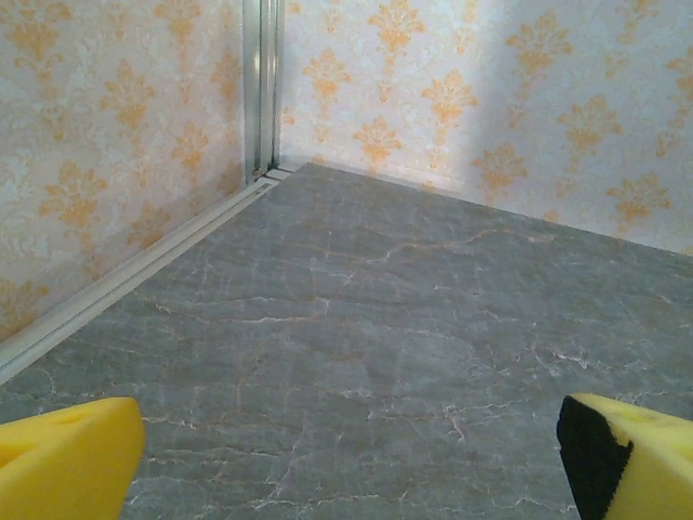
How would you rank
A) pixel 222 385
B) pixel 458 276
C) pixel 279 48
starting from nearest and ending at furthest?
1. pixel 222 385
2. pixel 458 276
3. pixel 279 48

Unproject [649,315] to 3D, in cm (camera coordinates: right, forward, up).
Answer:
(24.0, 32.8, -4.3)

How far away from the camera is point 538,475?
207 mm

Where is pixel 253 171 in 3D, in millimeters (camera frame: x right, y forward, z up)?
(-112, 546, 115)

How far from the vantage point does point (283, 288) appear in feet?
1.01

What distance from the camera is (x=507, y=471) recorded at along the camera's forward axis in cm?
20.7

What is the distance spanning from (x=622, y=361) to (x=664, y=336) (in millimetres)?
56

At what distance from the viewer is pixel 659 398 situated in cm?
25.7

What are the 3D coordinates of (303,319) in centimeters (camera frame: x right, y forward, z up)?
(-2.5, 28.4, -3.9)

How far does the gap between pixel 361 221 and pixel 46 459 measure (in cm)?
35.4

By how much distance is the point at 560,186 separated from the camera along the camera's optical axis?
0.46 meters

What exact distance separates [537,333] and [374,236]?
15.8 cm

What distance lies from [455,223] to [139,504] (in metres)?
0.35

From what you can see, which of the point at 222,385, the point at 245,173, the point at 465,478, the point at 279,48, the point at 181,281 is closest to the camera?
the point at 465,478

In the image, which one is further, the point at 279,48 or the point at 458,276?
the point at 279,48

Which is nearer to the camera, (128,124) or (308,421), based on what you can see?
(308,421)

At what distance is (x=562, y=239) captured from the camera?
420 mm

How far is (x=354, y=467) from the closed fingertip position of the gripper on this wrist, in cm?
12.5

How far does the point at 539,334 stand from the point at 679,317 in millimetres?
130

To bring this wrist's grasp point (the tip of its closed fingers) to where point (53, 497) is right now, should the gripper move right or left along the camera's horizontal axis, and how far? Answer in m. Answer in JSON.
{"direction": "left", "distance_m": 0.048}

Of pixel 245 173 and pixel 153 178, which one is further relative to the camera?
pixel 245 173

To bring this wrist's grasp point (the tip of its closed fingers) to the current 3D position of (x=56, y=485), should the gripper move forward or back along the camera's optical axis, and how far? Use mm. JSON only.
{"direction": "back", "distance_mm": 24}

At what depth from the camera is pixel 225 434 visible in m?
0.21

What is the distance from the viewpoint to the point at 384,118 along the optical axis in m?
0.49

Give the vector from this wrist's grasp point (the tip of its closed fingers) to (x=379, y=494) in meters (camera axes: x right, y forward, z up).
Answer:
(0.016, 0.098, -0.071)

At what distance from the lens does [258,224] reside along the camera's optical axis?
0.38 m

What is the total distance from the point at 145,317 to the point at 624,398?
0.980ft
